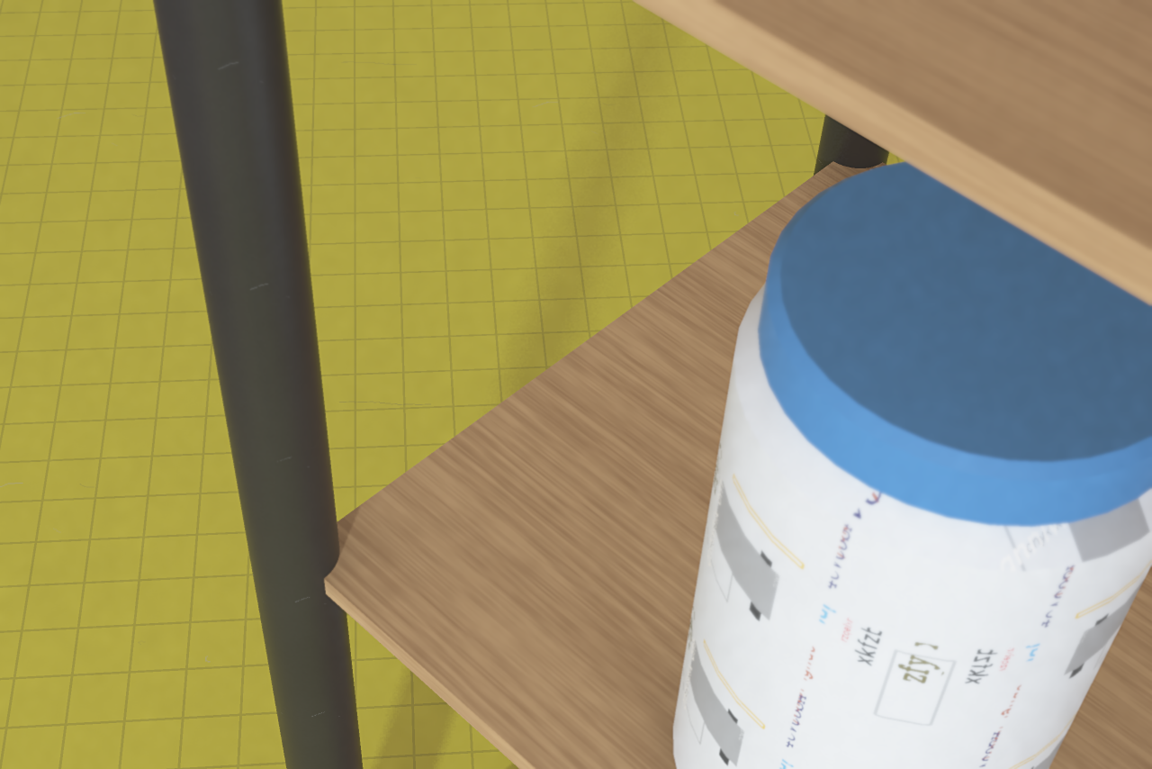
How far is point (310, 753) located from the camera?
0.459m

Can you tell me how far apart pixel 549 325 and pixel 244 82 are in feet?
1.595

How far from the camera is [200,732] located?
623 mm

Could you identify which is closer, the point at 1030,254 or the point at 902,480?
the point at 902,480

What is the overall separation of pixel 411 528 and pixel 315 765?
9.2 centimetres

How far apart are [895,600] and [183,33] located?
0.151 m

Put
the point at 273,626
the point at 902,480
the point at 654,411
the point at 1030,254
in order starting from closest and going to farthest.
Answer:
1. the point at 902,480
2. the point at 1030,254
3. the point at 273,626
4. the point at 654,411

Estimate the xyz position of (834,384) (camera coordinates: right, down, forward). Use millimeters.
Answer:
(39, 0, 252)

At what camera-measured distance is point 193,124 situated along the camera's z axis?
0.975 ft

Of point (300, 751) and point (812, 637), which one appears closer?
point (812, 637)

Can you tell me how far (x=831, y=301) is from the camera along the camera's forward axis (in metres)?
0.264

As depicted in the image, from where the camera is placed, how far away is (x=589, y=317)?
0.778 metres

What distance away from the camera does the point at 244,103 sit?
29.3cm

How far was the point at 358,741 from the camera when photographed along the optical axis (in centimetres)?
47.3

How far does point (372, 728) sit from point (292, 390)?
30.5 centimetres

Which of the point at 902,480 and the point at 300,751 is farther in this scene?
the point at 300,751

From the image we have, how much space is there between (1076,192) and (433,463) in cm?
26.8

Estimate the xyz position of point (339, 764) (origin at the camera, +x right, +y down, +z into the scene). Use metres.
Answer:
(-0.066, 0.107, 0.467)

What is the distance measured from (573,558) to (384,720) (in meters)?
0.246

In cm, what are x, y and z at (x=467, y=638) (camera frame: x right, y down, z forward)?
(-2.6, 6.0, 39.3)

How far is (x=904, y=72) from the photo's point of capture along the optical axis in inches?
7.62

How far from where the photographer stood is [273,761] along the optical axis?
616mm

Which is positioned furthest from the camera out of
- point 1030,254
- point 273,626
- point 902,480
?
point 273,626
